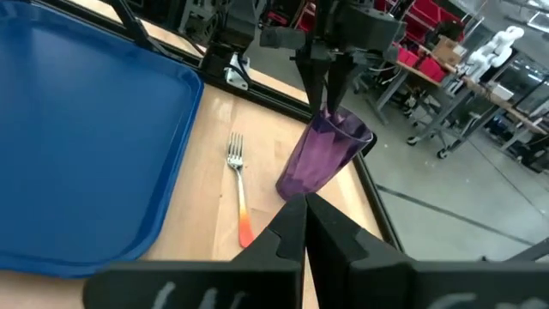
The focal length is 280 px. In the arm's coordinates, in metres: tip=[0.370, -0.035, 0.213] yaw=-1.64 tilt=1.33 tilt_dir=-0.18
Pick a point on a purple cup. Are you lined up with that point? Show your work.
Purple cup: pixel (336, 136)
Spot straight below the gripper: below the picture
Gap right in the picture ≈ 0.103 m
Gap up in the picture ≈ 0.221 m
Picture right, in the arm's axes = (cos(yaw), sin(yaw)) = (cos(-1.64), sin(-1.64)) = (-0.069, -0.998)
Picture up, in the arm's axes = (-sin(yaw), cos(yaw)) = (0.998, -0.069)
Move = gap right * picture right + gap up * picture up = 0.103 * (-0.069, -0.998) + 0.221 * (0.998, -0.069) = (0.213, -0.118) m
Goal = tip + move = (0.370, -0.035) + (0.213, -0.118) = (0.583, -0.153) m
Distance to move = sqrt(0.213^2 + (-0.118)^2) = 0.244 m
Lined up (within 0.02 m)? 0.244 >= 0.02, so no
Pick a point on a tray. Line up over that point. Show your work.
Tray: pixel (99, 101)
Spot straight below the gripper: below the picture
Gap right in the picture ≈ -0.204 m
Gap up in the picture ≈ 0.295 m
Picture right, in the arm's axes = (cos(yaw), sin(yaw)) = (cos(-1.64), sin(-1.64)) = (-0.069, -0.998)
Picture up, in the arm's axes = (-sin(yaw), cos(yaw)) = (0.998, -0.069)
Move = gap right * picture right + gap up * picture up = -0.204 * (-0.069, -0.998) + 0.295 * (0.998, -0.069) = (0.308, 0.183) m
Goal = tip + move = (0.370, -0.035) + (0.308, 0.183) = (0.678, 0.148) m
Distance to move = sqrt(0.308^2 + 0.183^2) = 0.358 m
Already lined up (within 0.02 m)? 0.358 >= 0.02, so no
